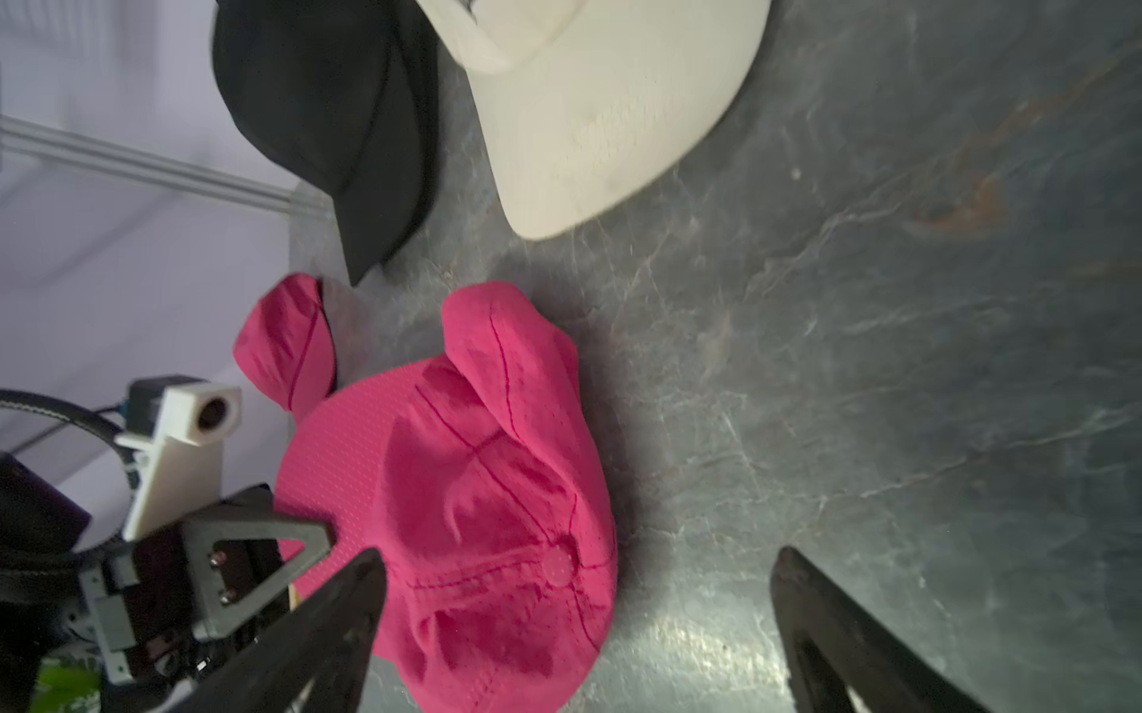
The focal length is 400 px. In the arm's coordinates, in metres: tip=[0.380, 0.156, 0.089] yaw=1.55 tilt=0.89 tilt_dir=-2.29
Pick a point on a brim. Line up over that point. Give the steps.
Brim: pixel (612, 102)
Where the gripper would land: (718, 500)
Error right in the picture ≈ -0.031 m
Error up in the picture ≈ 0.148 m
Picture right, in the arm's axes = (cos(yaw), sin(yaw)) = (cos(1.55), sin(1.55)) = (0.021, 1.000)
Picture up, in the arm's axes = (-sin(yaw), cos(yaw)) = (-1.000, 0.021)
Move = error right × picture right + error up × picture up = -0.031 × (0.021, 1.000) + 0.148 × (-1.000, 0.021) = (-0.149, -0.028) m
Goal = tip + move = (0.380, 0.156) + (-0.149, -0.028) = (0.231, 0.128) m
Distance to move = √((-0.149)² + (-0.028)²) = 0.152 m
Lined up before the move (within 0.02 m)? 0.152 ≥ 0.02, so no
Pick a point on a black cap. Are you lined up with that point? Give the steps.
Black cap: pixel (327, 105)
Where the gripper would land: (718, 500)
Error right in the picture ≈ -0.258 m
Error up in the picture ≈ 0.224 m
Picture right, in the arm's axes = (cos(yaw), sin(yaw)) = (cos(1.55), sin(1.55)) = (0.021, 1.000)
Picture up, in the arm's axes = (-sin(yaw), cos(yaw)) = (-1.000, 0.021)
Move = error right × picture right + error up × picture up = -0.258 × (0.021, 1.000) + 0.224 × (-1.000, 0.021) = (-0.229, -0.253) m
Goal = tip + move = (0.380, 0.156) + (-0.229, -0.253) = (0.151, -0.097) m
Distance to move = √((-0.229)² + (-0.253)²) = 0.341 m
Lined up (within 0.02 m)? 0.341 ≥ 0.02, so no
